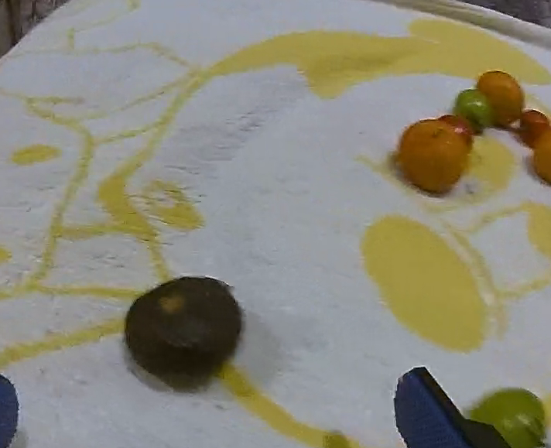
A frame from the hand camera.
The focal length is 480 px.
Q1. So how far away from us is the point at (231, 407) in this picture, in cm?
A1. 14.8 cm

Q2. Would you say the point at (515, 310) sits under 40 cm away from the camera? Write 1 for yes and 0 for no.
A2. 1

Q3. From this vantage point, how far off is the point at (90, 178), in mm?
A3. 218 mm

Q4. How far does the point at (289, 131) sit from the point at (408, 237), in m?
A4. 0.090 m

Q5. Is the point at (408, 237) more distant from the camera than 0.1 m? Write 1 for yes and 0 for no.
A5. 1

